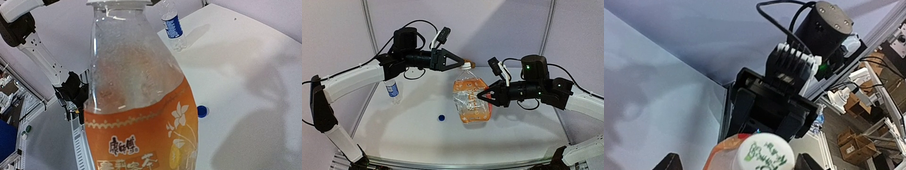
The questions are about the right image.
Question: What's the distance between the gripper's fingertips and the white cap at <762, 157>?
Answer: 12 mm

